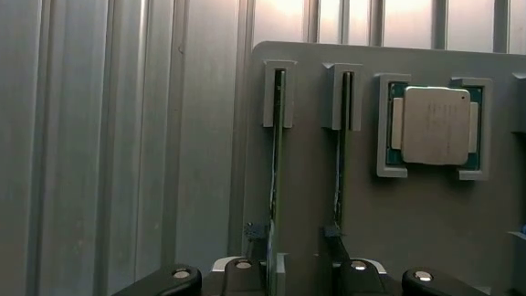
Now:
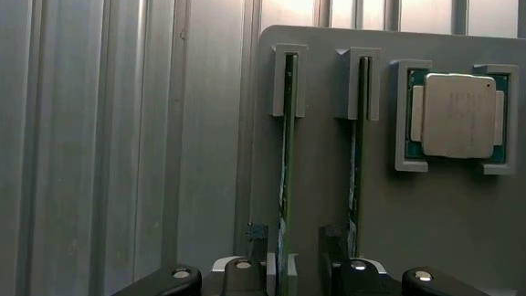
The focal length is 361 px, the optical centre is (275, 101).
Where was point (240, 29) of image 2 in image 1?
[234, 43]
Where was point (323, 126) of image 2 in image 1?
[311, 135]
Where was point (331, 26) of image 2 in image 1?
[319, 40]
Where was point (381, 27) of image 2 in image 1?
[365, 42]
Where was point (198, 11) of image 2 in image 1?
[195, 27]
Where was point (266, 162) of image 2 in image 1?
[257, 167]
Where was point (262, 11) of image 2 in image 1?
[255, 26]
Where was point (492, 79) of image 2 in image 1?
[467, 91]
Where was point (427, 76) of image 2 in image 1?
[407, 89]
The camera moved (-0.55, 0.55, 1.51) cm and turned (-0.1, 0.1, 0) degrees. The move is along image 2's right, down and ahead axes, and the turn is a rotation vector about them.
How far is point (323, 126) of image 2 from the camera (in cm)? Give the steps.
Same point in image 1: (311, 135)
Lens distortion: small
Corrected for the turn = (311, 135) rotated by (0.1, -0.1, 0) degrees = (310, 134)
Parallax in x = 310 - 323 = -13 px
Pixels from centre = 310 - 275 = 35 px
Depth = (focal length · move right - pixels from centre · move ahead) / parallax = (361 · (-0.55) - 35 · 1.51) / (-13) = (-198.55 - 52.85) / (-13) = -251.4 / (-13) = 19.3 cm
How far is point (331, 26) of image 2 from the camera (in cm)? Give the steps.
Same point in image 1: (319, 40)
Lens distortion: small
Corrected for the turn = (319, 40) rotated by (0.1, -0.1, 0) degrees = (318, 39)
Parallax in x = 318 - 331 = -13 px
Pixels from centre = 318 - 275 = 43 px
Depth = (focal length · move right - pixels from centre · move ahead) / parallax = (361 · (-0.55) - 43 · 1.51) / (-13) = (-198.55 - 64.93) / (-13) = -263.48 / (-13) = 20.3 cm
